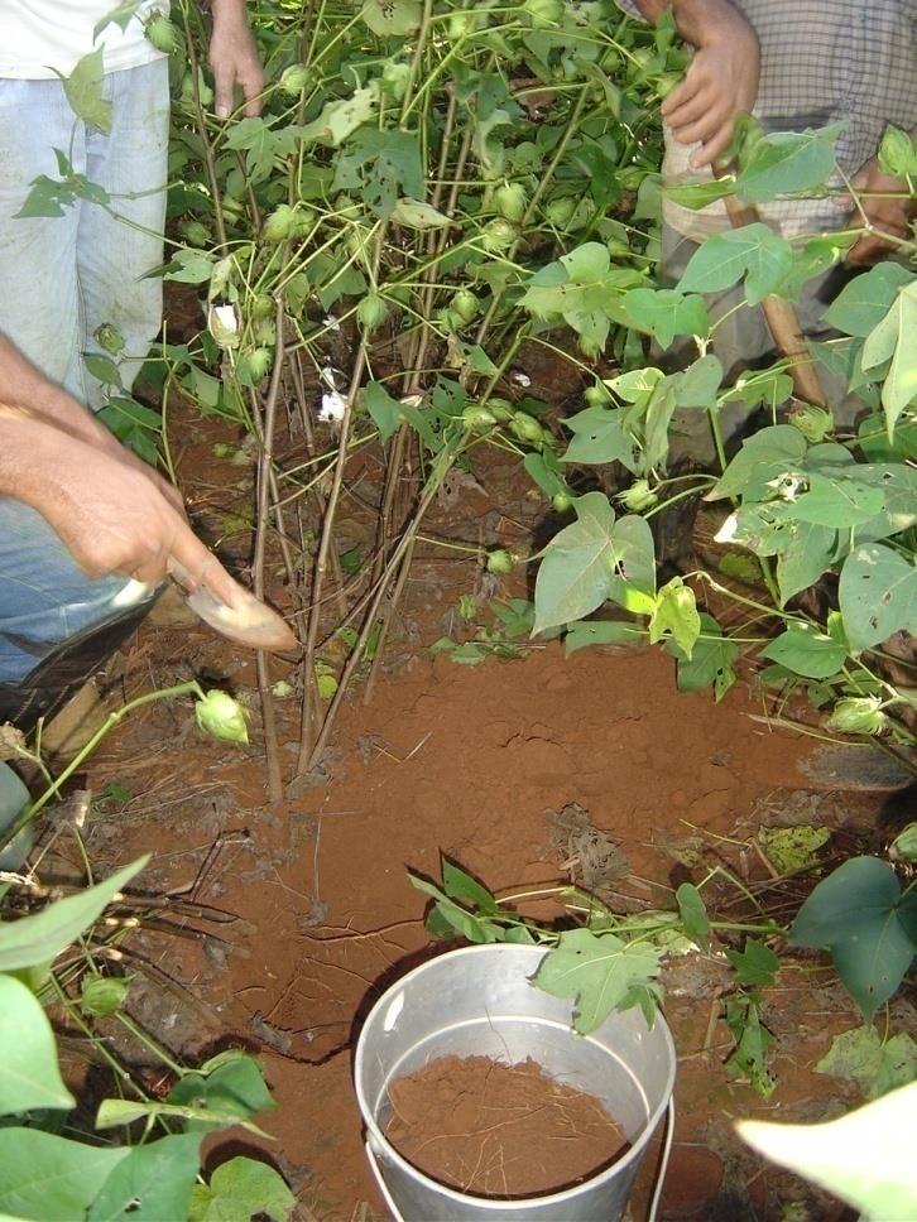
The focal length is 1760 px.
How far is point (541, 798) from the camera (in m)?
1.83
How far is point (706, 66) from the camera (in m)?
1.54
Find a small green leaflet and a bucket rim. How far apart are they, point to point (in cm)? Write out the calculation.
Small green leaflet: pixel (599, 975), depth ≈ 144.7 cm
Bucket rim: pixel (505, 1202), depth ≈ 136.9 cm
Offset in the image plane ≈ 17.9 cm
Depth offset = 144.7 - 136.9 = 7.8 cm
Distance = sqrt(offset in the image plane^2 + depth offset^2) = sqrt(17.9^2 + 7.8^2) = 19.5 cm
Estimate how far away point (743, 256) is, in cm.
115.0
